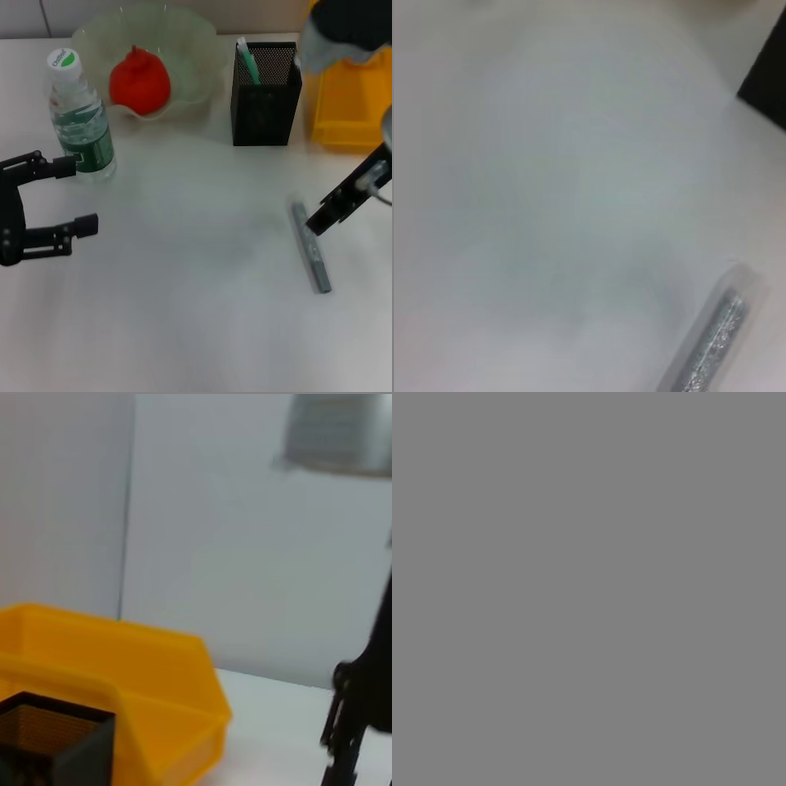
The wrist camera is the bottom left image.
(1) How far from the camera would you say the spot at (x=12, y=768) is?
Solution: 15.8 in.
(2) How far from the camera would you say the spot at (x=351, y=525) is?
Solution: 34.3 in.
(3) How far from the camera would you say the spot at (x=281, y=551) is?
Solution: 35.3 in.
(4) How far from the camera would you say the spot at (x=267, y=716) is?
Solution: 30.4 in.
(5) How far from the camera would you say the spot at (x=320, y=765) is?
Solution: 26.2 in.
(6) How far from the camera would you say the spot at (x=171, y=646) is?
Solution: 23.7 in.
